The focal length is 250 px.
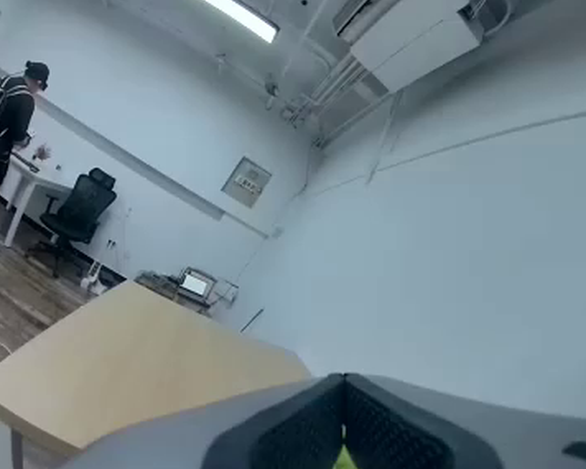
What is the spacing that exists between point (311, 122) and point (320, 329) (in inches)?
112.02

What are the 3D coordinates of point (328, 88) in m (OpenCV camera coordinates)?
(0.341, -1.600, 2.494)

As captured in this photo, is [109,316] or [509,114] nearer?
[109,316]

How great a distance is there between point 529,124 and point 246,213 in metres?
3.012

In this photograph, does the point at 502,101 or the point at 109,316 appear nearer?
the point at 109,316

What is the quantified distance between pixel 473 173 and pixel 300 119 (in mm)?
2803

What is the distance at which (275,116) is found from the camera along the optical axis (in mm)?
3380

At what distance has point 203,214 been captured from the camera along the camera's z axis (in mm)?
3185

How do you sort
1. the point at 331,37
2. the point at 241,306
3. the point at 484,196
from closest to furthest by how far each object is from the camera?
1. the point at 484,196
2. the point at 331,37
3. the point at 241,306

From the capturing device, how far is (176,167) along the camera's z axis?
303.1 centimetres

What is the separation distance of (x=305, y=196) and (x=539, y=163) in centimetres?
264.8

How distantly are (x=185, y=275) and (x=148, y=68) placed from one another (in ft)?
9.039

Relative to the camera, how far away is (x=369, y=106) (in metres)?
2.336

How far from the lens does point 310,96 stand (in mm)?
2834

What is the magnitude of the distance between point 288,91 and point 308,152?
0.886 m

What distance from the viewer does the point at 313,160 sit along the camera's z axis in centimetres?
353.5

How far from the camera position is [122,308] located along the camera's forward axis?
0.821 m

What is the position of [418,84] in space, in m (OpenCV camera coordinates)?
(1.160, -1.484, 2.024)

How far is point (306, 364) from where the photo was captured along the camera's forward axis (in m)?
1.234

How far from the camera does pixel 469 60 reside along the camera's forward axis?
4.724ft

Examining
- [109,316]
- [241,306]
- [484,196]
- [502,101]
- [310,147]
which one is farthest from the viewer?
[310,147]

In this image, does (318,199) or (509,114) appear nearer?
(509,114)

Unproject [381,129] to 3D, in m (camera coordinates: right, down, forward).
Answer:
(0.812, -1.024, 2.189)
